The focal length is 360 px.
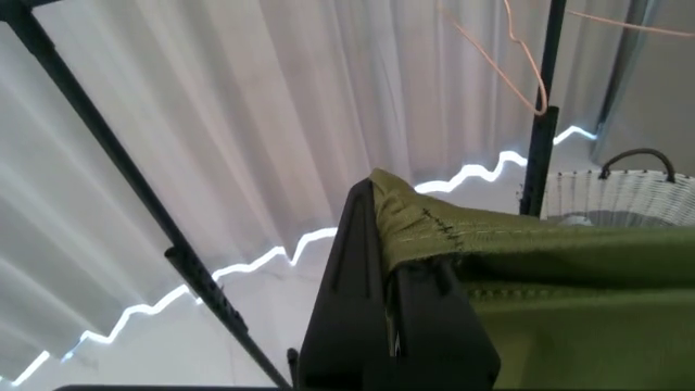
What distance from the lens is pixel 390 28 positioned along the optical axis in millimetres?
1121

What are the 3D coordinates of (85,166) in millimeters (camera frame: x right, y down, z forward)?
(-793, -92, 1047)

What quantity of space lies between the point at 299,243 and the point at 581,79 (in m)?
1.44

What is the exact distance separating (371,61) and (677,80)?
1.08 m

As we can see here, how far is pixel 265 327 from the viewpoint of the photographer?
1.27m

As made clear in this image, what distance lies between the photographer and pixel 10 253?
108.6cm

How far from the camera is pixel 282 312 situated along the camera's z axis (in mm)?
1311

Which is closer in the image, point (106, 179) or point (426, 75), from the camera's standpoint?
point (106, 179)

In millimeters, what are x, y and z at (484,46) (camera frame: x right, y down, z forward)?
(515, -564, 1300)

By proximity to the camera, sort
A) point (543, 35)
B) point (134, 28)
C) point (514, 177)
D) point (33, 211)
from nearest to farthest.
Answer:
1. point (134, 28)
2. point (33, 211)
3. point (543, 35)
4. point (514, 177)

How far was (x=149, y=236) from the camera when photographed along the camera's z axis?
4.068ft

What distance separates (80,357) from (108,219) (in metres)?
0.60

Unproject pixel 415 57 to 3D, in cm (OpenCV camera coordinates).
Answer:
(24.0, -49.0, 122.0)

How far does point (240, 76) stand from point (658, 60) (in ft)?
4.81

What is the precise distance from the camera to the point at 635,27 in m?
1.18

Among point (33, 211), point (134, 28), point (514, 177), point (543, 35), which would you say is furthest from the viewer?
point (514, 177)

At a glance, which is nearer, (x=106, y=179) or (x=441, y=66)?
(x=106, y=179)

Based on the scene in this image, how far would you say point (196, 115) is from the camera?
42.83 inches

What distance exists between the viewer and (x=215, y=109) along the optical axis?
109.1 centimetres

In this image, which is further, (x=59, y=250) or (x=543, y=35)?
(x=543, y=35)

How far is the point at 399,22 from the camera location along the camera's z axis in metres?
1.13

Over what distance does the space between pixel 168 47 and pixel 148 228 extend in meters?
0.63

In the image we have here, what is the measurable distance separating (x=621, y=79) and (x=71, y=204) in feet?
6.75
